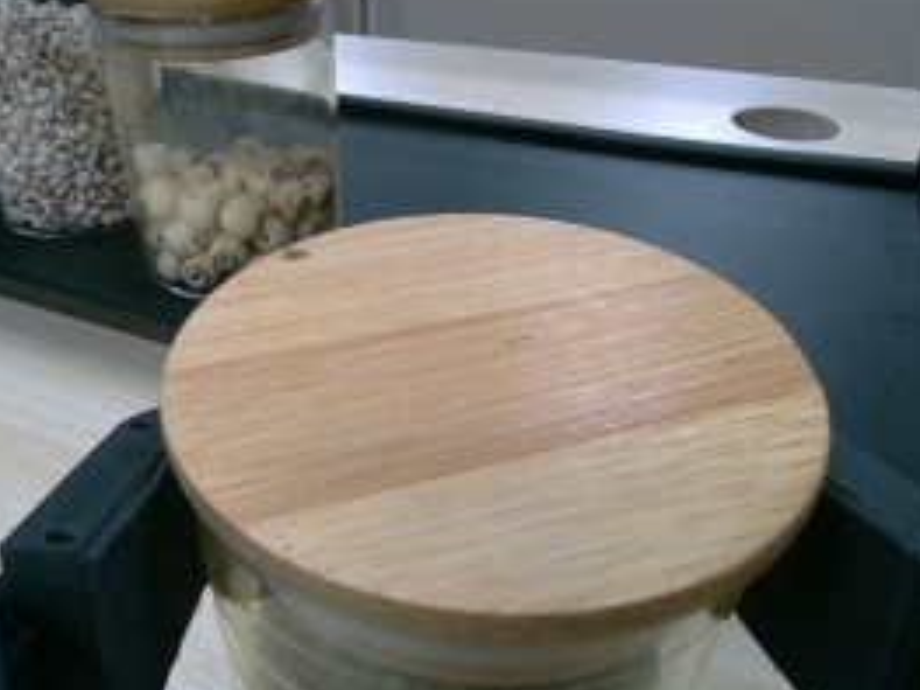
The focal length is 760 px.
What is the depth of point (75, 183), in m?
0.264
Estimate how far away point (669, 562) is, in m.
0.055
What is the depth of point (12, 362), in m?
0.236
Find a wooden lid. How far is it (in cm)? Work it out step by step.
Position in the image: (494, 418)
Edges: (166, 432), (827, 432)
Size in the image = 827 - 166 = 661 px
Physical size: about 5.6 cm
Distance = focal length * physical size / size in the image = 760 * 5.6 / 661 = 6.4 cm
